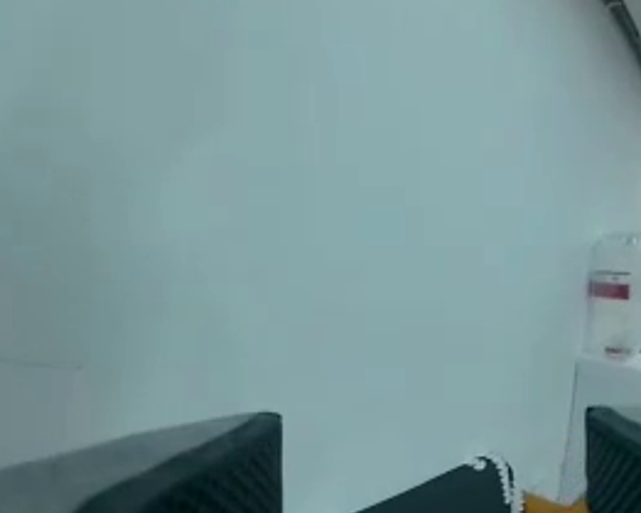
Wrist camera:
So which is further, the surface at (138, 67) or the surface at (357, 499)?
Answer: surface at (357, 499)
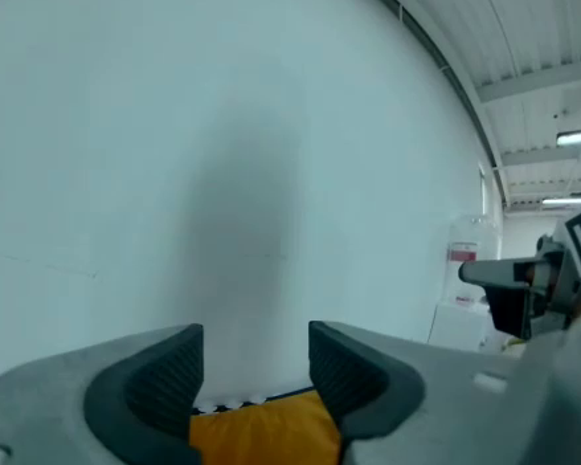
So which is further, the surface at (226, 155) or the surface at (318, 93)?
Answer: surface at (318, 93)
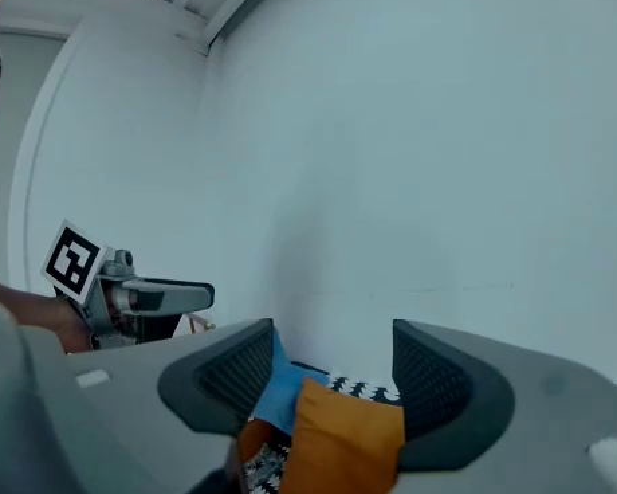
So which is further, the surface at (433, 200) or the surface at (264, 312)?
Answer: surface at (264, 312)
